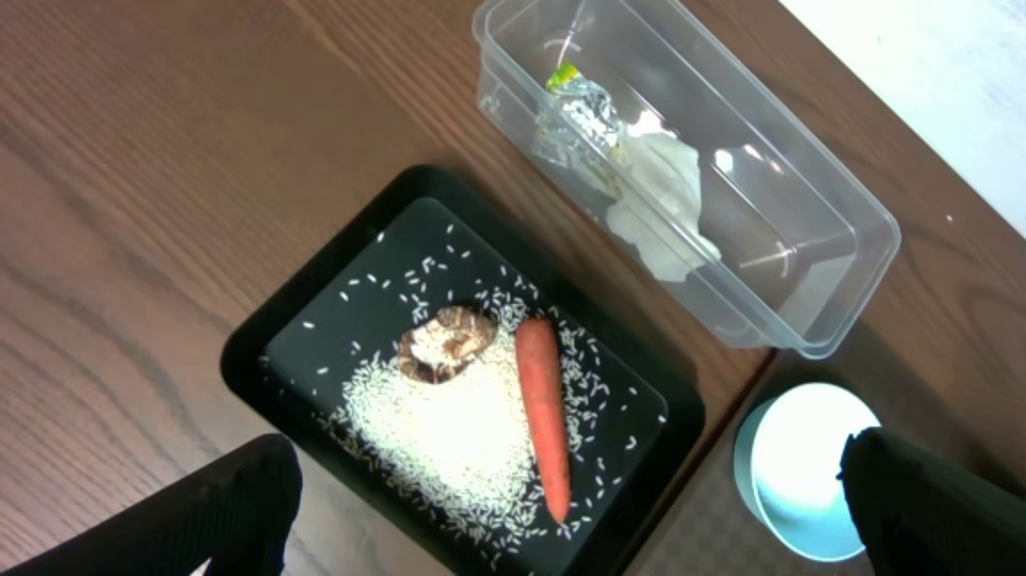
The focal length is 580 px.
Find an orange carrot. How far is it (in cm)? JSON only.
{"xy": [539, 363], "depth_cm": 38.8}
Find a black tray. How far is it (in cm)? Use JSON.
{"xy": [310, 333], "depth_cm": 37.7}
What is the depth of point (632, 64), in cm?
46.7
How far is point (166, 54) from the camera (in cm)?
39.7
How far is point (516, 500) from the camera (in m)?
0.389
